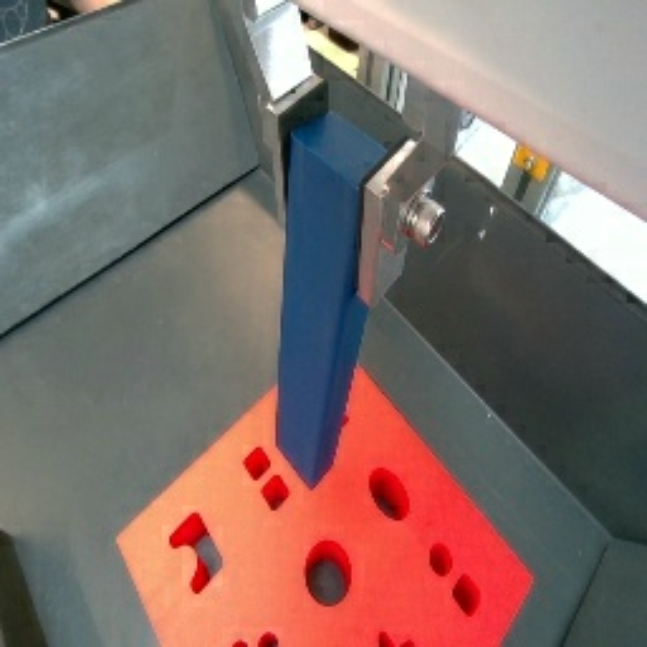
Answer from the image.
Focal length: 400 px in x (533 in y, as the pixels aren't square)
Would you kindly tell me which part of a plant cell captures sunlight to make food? The chloroplast captures sunlight to make food in a plant cell.
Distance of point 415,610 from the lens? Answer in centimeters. approximately 28.4 centimeters
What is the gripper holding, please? The gripper is holding a long blue rectangular block.
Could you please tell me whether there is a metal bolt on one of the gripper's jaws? Yes, there is a metal bolt on the right jaw.
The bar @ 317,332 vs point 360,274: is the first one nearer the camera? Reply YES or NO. NO
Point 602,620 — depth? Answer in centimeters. approximately 31.1 centimeters
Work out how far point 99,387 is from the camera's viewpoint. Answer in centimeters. approximately 41.0 centimeters
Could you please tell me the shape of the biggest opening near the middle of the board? Round or oval
